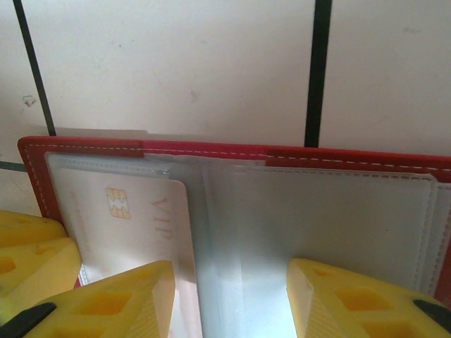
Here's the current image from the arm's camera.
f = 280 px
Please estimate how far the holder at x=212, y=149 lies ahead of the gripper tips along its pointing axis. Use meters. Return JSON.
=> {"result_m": 0.012}
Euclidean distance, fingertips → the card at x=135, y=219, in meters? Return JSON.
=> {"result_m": 0.040}
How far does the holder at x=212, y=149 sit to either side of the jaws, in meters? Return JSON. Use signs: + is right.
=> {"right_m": -0.006}
